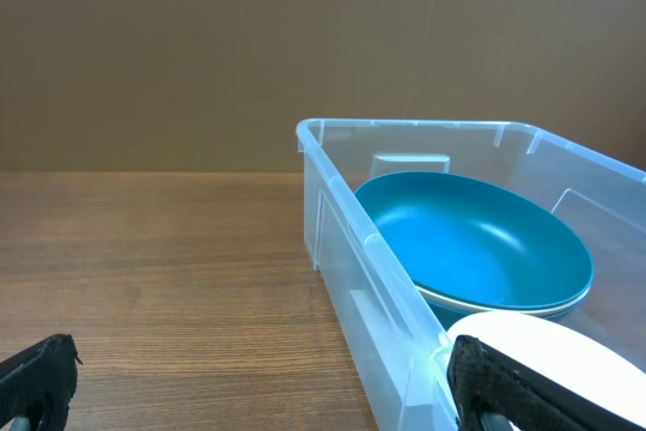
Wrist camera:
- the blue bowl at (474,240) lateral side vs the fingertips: right
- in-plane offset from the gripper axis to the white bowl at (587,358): 0.193 metres right; 0.105 metres down
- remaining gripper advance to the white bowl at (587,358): 0.099 metres
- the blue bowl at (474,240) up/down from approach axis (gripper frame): 0.129 metres down
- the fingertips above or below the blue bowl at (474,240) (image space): below
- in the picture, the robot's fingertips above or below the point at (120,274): below
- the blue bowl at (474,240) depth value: 0.406 metres
